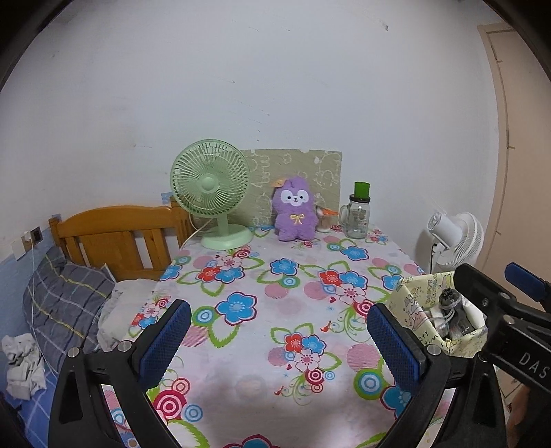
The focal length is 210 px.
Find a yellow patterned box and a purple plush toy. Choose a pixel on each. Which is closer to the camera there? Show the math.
Yellow patterned box: at (408, 297), depth ~ 27.0 cm
Purple plush toy: at (293, 200), depth ~ 67.1 cm
Compare the depths: 27.0 < 67.1
Answer: yellow patterned box
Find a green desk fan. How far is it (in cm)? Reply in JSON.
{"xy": [209, 173], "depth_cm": 49.1}
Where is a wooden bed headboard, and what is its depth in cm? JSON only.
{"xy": [104, 231], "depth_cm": 72.1}
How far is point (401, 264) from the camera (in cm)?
53.0
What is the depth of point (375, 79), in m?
0.573
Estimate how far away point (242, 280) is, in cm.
48.6
